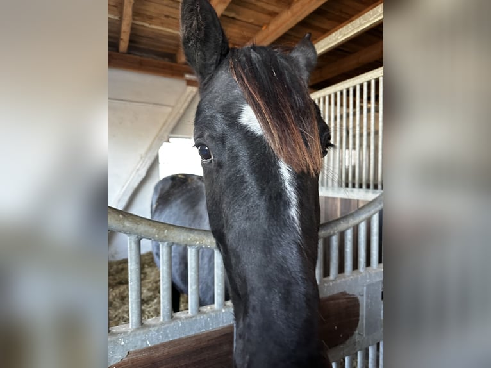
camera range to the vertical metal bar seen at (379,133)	224 centimeters
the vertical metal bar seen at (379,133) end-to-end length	74 centimeters
